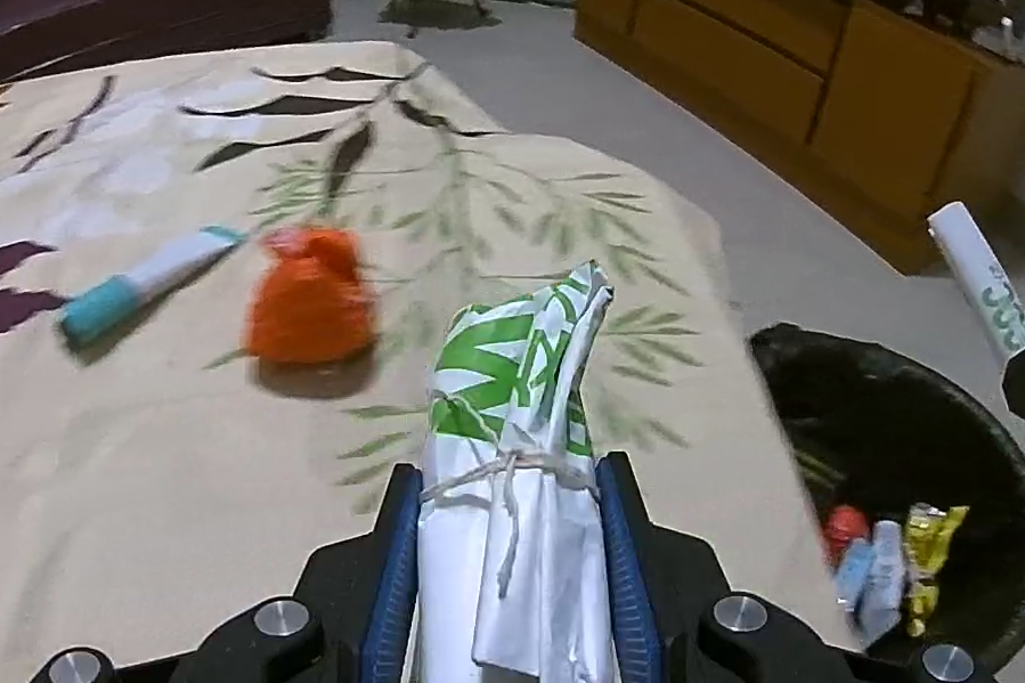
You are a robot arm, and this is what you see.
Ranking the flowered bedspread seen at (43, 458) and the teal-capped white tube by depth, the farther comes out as the teal-capped white tube.
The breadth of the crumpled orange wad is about 40 mm.
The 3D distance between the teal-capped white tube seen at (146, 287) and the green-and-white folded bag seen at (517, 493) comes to 199 mm.
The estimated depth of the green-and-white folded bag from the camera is 99 mm.
